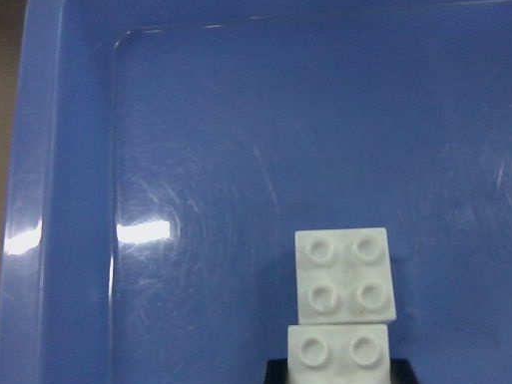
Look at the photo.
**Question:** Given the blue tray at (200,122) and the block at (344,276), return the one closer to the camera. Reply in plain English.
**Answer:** Between the blue tray at (200,122) and the block at (344,276), the one more in the foreground is the block.

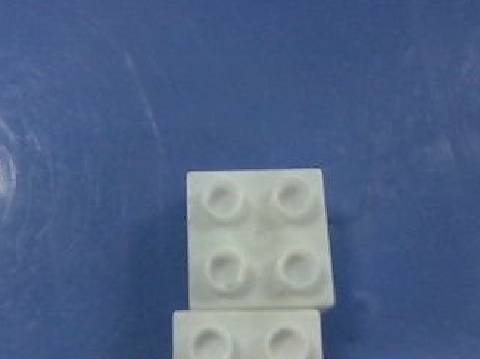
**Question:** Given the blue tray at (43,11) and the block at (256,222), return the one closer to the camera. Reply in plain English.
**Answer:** Between the blue tray at (43,11) and the block at (256,222), the one more in the foreground is the block.

